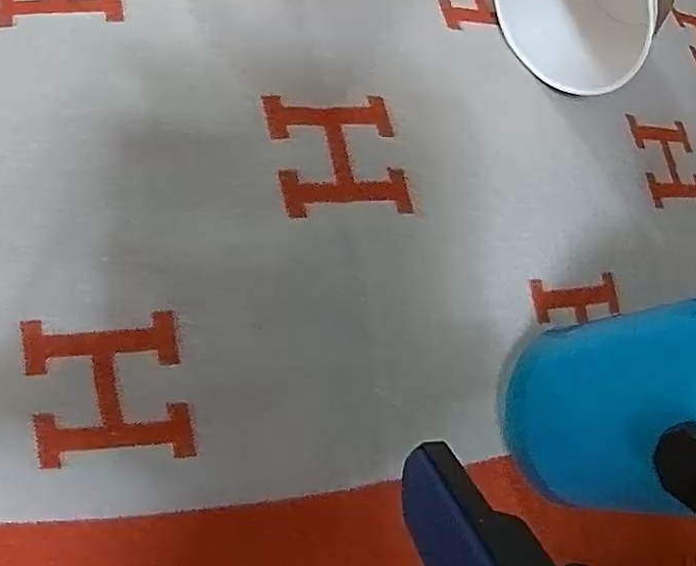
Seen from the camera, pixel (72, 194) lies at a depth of 18 centimeters.
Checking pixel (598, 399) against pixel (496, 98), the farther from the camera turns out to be pixel (496, 98).
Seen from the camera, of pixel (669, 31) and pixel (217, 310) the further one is pixel (669, 31).
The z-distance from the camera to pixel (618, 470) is 16 centimeters.
